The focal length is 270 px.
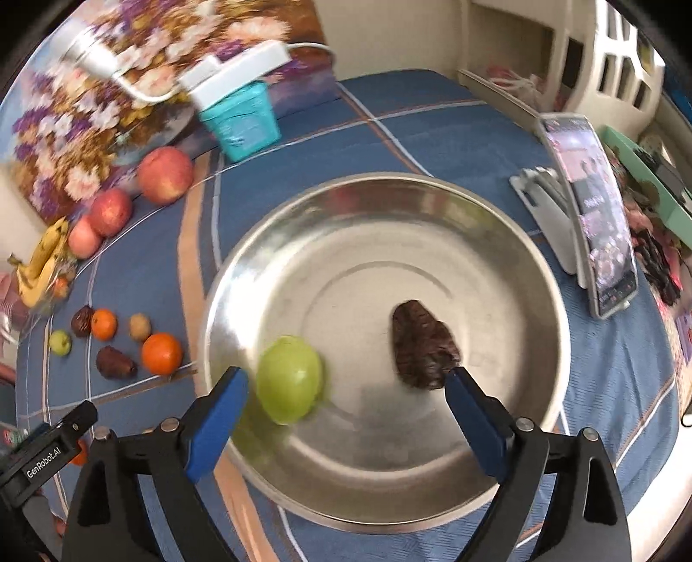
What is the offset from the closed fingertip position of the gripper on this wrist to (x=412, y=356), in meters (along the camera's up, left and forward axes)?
(0.003, -0.036, 0.011)

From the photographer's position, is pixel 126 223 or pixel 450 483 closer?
pixel 450 483

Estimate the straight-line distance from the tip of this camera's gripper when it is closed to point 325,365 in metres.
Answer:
0.043

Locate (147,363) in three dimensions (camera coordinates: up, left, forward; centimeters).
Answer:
(-5.4, 15.8, 16.5)

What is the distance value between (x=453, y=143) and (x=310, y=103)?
214 millimetres

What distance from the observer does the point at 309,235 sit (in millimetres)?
199

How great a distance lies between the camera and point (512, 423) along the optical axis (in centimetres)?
6.4

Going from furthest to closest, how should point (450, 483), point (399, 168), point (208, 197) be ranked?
point (208, 197) > point (399, 168) > point (450, 483)

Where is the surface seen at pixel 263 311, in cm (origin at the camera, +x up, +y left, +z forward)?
(-1.1, 5.9, 18.8)

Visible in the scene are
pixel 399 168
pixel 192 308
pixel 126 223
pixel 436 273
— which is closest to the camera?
pixel 436 273

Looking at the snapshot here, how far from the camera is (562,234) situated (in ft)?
0.553

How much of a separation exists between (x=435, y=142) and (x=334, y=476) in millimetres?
310

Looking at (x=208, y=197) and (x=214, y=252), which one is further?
(x=208, y=197)

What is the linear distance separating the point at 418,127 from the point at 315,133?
0.123 m

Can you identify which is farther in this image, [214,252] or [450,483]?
[214,252]

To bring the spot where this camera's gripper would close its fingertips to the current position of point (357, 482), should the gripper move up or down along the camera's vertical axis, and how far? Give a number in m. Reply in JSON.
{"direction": "down", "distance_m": 0.074}

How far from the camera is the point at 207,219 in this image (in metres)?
0.235

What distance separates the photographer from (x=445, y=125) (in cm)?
25.1

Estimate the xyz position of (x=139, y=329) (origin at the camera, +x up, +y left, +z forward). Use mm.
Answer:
(-30, 188, 188)

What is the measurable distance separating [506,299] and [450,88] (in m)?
0.361

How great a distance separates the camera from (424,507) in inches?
4.07

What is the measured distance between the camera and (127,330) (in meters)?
0.209

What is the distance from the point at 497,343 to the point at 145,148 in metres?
0.484

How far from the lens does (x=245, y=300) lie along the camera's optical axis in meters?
0.182

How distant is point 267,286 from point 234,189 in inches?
5.30

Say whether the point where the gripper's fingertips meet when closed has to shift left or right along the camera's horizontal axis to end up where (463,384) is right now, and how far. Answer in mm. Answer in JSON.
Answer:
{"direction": "right", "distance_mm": 44}

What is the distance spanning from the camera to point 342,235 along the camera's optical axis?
0.201 meters
